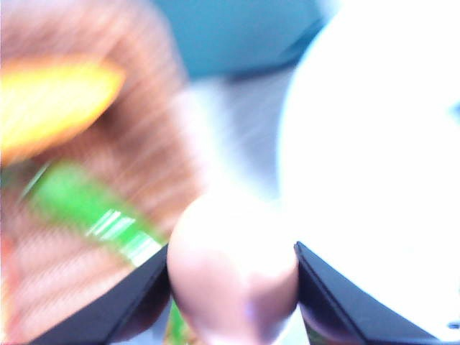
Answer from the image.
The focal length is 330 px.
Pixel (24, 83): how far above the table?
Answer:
about 0.050m
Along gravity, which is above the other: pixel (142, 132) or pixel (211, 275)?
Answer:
pixel (211, 275)
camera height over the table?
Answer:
about 0.279m
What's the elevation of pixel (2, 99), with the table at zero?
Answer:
about 0.056m
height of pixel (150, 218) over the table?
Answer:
about 0.017m
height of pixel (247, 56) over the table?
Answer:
about 0.000m
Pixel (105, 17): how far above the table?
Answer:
about 0.064m
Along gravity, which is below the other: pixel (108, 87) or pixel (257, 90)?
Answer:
pixel (257, 90)
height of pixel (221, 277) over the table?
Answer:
about 0.197m
